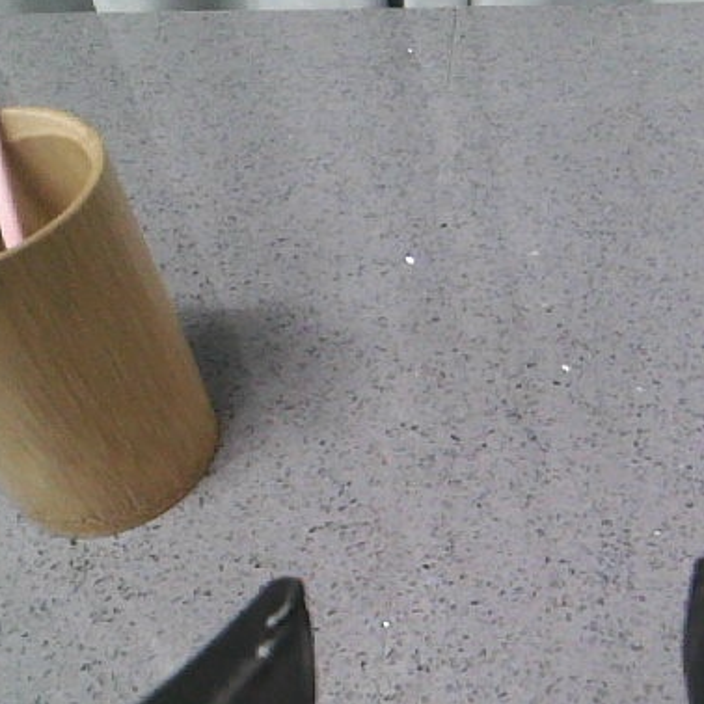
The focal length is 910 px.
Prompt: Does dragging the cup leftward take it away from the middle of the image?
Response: yes

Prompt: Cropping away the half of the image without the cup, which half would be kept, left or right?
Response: left

